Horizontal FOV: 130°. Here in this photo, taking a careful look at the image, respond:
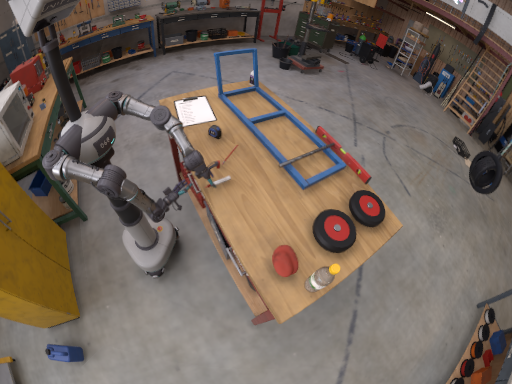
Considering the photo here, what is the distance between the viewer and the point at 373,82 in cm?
444.6

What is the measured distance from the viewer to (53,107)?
1.39 m

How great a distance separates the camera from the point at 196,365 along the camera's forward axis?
1195 millimetres

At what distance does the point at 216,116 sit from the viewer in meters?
1.31

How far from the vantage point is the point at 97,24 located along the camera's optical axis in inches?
118.60

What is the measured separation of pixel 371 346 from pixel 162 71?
4857 millimetres

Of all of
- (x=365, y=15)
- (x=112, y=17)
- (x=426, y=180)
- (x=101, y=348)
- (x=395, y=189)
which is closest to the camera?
(x=101, y=348)

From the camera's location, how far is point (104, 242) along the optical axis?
5.302 ft

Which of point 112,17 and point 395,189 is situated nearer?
point 395,189

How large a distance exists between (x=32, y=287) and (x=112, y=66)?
15.448ft

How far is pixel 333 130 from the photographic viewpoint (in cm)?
289.9

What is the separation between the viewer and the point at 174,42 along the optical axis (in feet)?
13.00

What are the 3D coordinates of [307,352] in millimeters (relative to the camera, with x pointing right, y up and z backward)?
(377, -1174, -1328)

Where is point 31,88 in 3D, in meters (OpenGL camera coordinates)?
(-2.418, 1.115, -1.364)

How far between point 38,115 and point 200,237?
1849 mm

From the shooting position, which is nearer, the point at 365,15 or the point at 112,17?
the point at 112,17

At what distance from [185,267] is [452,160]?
4.69 m

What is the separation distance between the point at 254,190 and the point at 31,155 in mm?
1527

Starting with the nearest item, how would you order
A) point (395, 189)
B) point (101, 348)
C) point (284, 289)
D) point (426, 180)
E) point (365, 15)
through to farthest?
point (284, 289), point (101, 348), point (395, 189), point (426, 180), point (365, 15)

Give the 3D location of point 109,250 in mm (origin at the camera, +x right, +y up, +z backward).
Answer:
(-1241, -495, -1585)

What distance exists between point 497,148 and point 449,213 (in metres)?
5.89

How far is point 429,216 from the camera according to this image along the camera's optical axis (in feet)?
7.29

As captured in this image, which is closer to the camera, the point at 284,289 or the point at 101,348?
the point at 284,289
